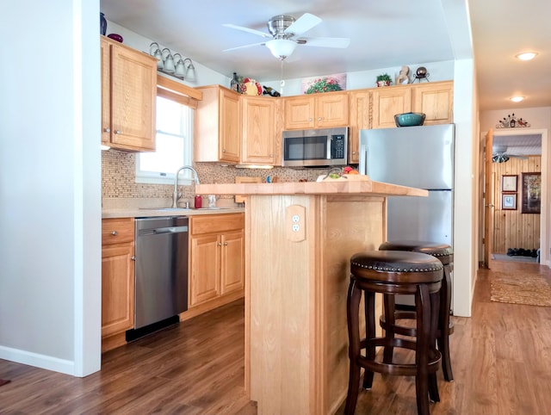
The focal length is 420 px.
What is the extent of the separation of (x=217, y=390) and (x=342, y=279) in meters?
0.84

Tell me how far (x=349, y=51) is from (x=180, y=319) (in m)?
2.85

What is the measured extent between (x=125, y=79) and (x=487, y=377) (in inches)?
119

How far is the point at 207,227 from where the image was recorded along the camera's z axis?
11.5ft

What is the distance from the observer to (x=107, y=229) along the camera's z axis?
2.60 metres

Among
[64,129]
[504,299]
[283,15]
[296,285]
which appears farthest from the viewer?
[504,299]

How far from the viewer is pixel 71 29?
2271mm

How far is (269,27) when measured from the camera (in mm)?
3311

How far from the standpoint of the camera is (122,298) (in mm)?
2736

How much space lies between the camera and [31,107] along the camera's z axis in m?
2.42

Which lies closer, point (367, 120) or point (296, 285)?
point (296, 285)

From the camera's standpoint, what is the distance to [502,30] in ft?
11.2

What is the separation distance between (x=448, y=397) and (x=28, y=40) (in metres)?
2.96

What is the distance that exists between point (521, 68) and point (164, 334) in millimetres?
4354

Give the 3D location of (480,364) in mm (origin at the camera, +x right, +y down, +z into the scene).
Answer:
(1197, 916, 2467)

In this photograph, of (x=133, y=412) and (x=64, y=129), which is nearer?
(x=133, y=412)

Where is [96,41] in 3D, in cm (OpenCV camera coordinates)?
(-99, -92, 234)

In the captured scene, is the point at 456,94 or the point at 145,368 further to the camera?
the point at 456,94

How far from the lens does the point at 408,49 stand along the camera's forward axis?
12.9 ft

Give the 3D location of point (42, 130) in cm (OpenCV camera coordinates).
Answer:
(-131, -43, 238)

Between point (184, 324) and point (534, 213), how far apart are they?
9.12 m

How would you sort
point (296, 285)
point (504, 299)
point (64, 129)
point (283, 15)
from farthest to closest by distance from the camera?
1. point (504, 299)
2. point (283, 15)
3. point (64, 129)
4. point (296, 285)

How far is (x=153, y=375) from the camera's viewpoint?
2283 mm
